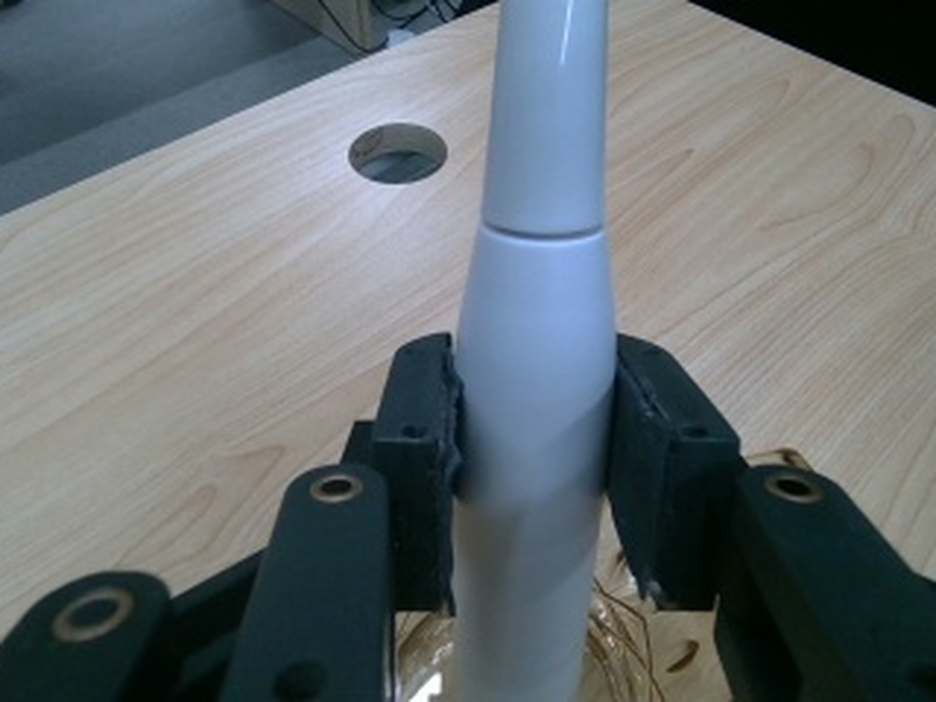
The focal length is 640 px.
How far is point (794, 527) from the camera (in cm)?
6.4
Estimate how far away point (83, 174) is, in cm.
119.4
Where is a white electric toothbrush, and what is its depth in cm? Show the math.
Location: (536, 334)
Edge pixels: (457, 349), (612, 352)
Size in the image = sqrt((612 - 457)**2 + (352 - 349)**2) = 155 px
True size ~ 2.2 cm
Depth = focal length * true size / size in the image = 640 * 2.2 / 155 = 9.1 cm
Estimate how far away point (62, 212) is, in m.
0.29
